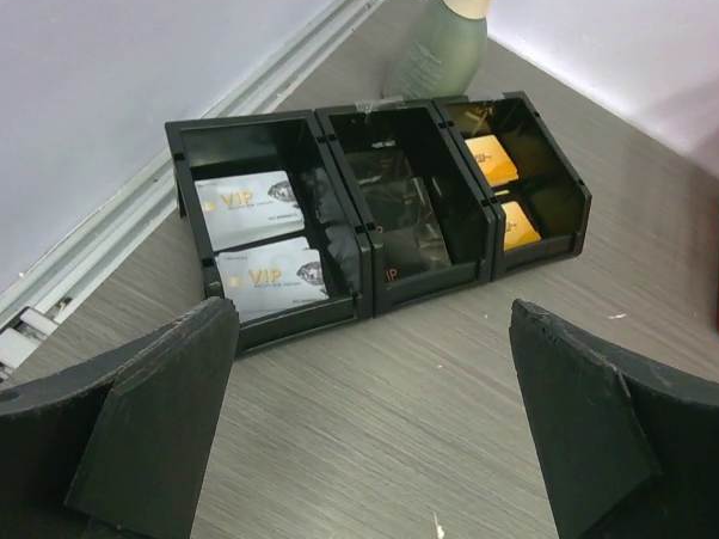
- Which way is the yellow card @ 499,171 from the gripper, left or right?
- Right!
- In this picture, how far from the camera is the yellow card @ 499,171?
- About 20.0 inches from the camera.
